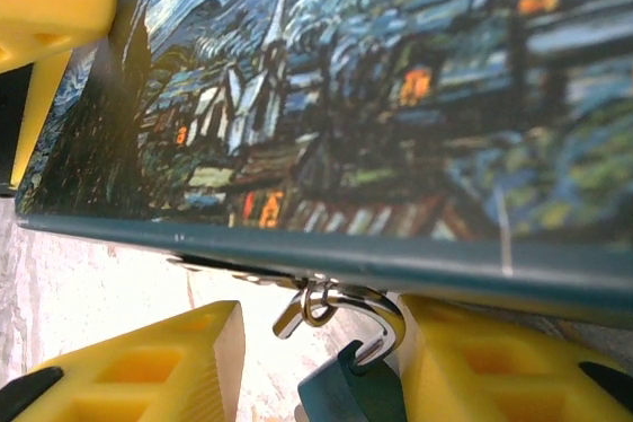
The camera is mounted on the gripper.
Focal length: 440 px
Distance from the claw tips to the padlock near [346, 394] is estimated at two centimetres.
